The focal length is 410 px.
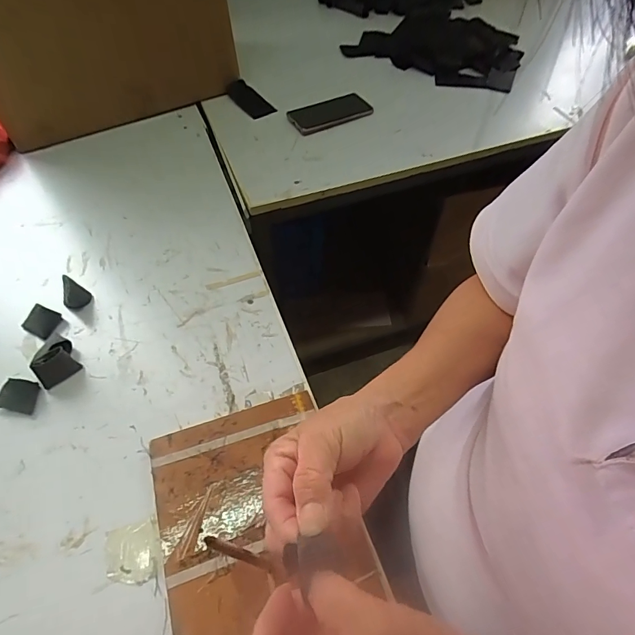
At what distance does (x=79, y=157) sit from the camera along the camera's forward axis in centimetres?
77.2

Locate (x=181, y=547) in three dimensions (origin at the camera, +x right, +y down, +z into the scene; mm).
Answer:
(-125, 212, 378)

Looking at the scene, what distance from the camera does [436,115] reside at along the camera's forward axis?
0.828 meters

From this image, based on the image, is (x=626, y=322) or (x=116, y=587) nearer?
(x=626, y=322)

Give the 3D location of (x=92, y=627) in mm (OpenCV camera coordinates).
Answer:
(-195, 269, 356)

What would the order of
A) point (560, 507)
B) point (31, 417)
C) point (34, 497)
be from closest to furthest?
point (560, 507) < point (34, 497) < point (31, 417)

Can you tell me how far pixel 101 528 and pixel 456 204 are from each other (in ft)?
2.749

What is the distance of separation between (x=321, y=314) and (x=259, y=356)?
0.723 m

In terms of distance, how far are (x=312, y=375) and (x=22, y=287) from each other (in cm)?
88.7

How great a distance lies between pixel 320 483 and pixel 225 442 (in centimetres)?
23.7

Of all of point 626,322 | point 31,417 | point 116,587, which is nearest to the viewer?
point 626,322

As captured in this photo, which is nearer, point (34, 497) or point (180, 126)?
point (34, 497)

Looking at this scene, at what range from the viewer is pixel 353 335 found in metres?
1.247

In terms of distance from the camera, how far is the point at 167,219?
66.2 cm

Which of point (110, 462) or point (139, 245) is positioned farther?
point (139, 245)

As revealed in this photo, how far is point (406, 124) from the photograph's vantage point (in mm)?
803

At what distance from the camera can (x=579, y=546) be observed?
22.3 cm

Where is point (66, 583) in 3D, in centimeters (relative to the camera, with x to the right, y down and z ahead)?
(-22.8, 24.2, 37.5)

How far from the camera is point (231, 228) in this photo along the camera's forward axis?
63.8 centimetres

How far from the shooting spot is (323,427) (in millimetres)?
254

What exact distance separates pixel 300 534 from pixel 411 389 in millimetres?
129

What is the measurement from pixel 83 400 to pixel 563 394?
1.575ft

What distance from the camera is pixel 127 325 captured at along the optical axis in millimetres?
537
